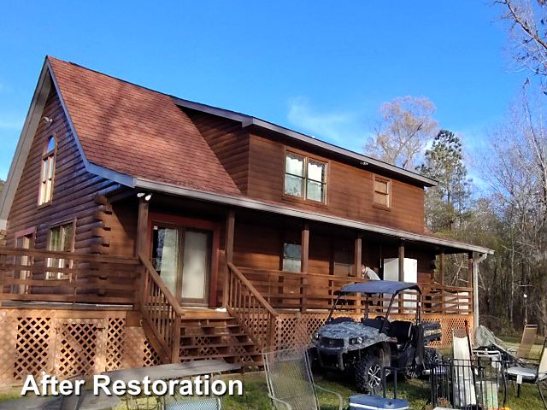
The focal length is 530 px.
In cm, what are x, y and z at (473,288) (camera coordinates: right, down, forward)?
(713, 296, 1898)

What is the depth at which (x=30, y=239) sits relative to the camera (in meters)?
15.7

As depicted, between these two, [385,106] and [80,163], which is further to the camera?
[385,106]

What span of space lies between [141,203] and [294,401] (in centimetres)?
581

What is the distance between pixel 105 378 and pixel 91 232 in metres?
5.98

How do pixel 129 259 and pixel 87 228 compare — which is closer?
pixel 129 259

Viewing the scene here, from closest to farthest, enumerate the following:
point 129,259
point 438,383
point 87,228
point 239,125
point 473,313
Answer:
point 438,383 → point 129,259 → point 87,228 → point 239,125 → point 473,313

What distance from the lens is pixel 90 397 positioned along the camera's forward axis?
568 cm

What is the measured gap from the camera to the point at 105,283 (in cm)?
1132

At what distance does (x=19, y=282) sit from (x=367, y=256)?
12.0m

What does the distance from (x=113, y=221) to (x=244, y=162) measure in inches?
158

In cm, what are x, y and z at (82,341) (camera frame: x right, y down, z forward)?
(-355, 254, 993)

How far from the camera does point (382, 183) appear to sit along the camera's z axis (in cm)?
1872

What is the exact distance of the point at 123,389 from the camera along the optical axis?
6676 mm

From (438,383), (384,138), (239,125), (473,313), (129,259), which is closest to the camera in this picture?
(438,383)

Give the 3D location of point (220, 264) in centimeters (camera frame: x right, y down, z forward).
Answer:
(-139, 154, 1385)

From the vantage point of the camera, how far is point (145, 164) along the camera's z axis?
40.7 ft

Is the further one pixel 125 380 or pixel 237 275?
pixel 237 275

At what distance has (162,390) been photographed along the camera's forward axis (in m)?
6.26

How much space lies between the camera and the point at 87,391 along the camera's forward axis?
20.7ft

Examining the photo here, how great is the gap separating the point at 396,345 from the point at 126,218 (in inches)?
260

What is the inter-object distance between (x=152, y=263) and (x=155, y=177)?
8.43 feet

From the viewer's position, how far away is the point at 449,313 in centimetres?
1939
